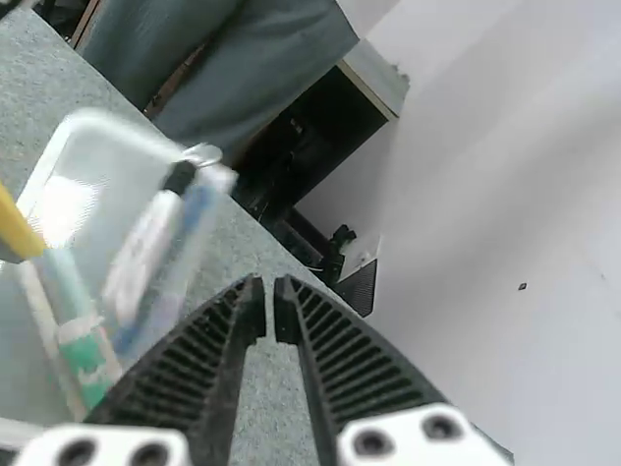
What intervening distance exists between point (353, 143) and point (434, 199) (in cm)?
31.7

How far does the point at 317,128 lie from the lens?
1.411 meters

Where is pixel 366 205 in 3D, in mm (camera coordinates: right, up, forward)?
(199, 95, 1568)

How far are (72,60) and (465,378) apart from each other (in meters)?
0.744

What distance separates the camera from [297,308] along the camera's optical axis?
0.372 ft

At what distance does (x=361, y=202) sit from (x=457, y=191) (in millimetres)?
399

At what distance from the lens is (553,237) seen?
0.856m

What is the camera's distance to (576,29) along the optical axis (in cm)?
126.4

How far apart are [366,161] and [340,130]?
196 millimetres

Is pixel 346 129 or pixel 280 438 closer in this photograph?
pixel 280 438

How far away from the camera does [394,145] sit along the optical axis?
1515 mm

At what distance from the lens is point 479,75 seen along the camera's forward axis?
1398 millimetres

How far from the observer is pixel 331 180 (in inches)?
63.54

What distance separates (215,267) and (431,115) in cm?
120.3

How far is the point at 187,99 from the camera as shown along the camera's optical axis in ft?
2.661

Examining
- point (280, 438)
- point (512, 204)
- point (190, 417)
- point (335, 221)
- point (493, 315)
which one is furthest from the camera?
point (335, 221)

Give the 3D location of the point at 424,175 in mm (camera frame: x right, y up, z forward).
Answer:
(376, 189, 1464)

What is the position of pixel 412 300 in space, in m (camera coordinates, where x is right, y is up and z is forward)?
(0.240, -0.159, 1.054)

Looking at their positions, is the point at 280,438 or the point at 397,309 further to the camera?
the point at 397,309

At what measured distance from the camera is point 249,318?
115mm

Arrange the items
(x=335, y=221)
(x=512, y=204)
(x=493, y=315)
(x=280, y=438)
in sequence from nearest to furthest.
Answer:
(x=280, y=438) < (x=493, y=315) < (x=512, y=204) < (x=335, y=221)

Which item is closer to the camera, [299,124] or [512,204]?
[512,204]

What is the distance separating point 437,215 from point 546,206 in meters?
0.335
